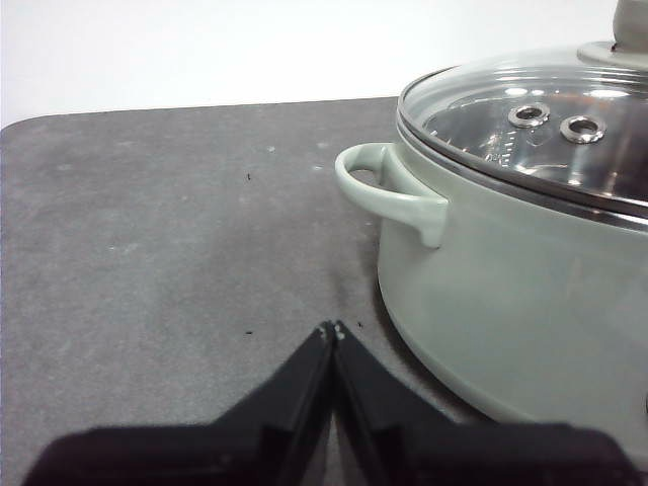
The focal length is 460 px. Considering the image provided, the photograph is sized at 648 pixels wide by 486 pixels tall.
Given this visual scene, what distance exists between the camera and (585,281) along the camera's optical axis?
0.17m

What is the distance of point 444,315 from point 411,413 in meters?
0.14

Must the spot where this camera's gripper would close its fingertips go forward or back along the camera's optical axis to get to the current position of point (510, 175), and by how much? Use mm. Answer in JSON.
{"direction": "forward", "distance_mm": 39}

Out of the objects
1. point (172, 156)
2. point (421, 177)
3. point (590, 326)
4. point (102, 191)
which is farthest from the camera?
point (172, 156)

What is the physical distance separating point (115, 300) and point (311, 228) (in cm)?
16.9

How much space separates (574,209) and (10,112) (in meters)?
0.80

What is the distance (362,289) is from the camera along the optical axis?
1.116 feet

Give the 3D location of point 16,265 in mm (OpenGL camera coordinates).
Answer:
(-251, -18, -368)

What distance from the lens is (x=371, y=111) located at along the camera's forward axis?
0.70m

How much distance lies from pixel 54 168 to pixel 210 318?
0.35m

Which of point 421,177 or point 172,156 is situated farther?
point 172,156

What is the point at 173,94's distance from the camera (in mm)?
717

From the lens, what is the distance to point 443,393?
26.3 centimetres

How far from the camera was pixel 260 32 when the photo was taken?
0.69 m

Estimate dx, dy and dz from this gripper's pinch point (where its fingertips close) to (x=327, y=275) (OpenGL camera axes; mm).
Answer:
(-3, 2, -221)

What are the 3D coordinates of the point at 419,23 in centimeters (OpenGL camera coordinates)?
(13.9, 34.7, -72.9)

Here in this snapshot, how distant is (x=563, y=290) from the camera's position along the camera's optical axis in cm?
17.4

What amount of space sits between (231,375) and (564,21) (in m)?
0.80

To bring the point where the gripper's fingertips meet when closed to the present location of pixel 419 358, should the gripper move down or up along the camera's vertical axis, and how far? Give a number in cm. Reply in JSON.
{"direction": "down", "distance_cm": 3.8}

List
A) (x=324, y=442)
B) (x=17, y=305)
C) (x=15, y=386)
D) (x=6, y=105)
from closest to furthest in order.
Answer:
(x=324, y=442) < (x=15, y=386) < (x=17, y=305) < (x=6, y=105)

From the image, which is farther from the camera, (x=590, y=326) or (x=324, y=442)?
(x=590, y=326)

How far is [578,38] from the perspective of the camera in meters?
0.79

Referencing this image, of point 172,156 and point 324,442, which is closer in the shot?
point 324,442

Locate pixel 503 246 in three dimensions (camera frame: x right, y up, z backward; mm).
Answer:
(68, -1, -182)

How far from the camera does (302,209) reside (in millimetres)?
444

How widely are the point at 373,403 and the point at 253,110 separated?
2.229ft

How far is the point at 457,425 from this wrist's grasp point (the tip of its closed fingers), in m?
0.08
